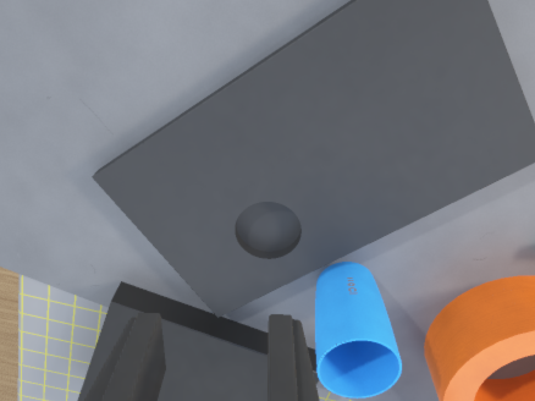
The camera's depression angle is 62°.
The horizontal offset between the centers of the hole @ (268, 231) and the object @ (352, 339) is 7 centimeters.
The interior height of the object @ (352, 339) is 7 centimeters.
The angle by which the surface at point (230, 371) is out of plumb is 90°.
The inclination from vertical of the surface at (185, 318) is 0°.
